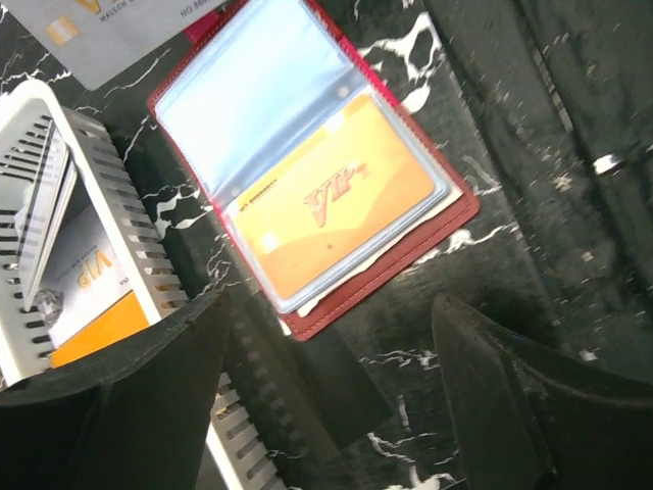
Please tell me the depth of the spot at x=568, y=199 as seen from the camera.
About 0.180 meters from the camera.
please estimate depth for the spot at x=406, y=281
That's 0.195 meters.
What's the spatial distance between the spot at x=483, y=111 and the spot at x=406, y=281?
About 0.080 meters.
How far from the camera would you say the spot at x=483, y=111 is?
Somewhere near 0.188 meters.
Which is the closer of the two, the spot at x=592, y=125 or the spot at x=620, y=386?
The spot at x=620, y=386 is nearer the lens.
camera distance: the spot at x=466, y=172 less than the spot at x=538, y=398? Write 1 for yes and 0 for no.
0
